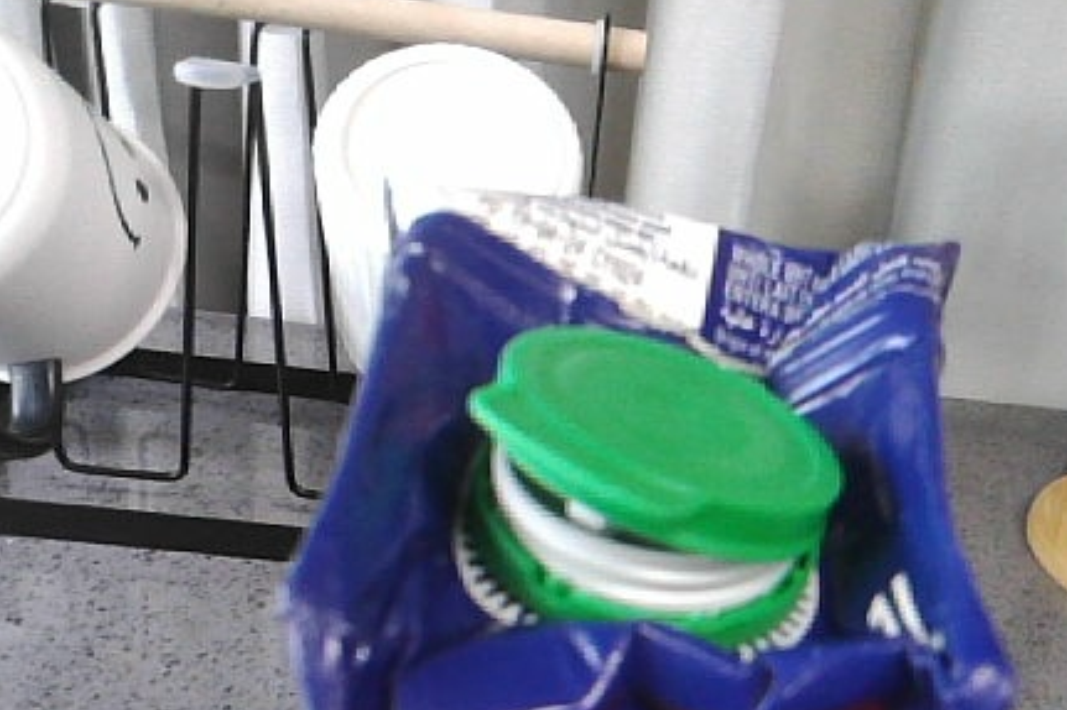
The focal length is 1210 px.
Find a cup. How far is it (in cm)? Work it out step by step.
Pixel: (431, 119)
Edges: (328, 243), (535, 74)
Size in the image = √((535 - 328)² + (243 - 74)²) = 267 px
Actual size ≈ 7.8 cm
Depth = focal length · actual size / size in the image = 1210 · 7.8 / 267 = 35.3 cm
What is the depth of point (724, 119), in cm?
54.0
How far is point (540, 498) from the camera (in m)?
0.08
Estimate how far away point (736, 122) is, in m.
0.54
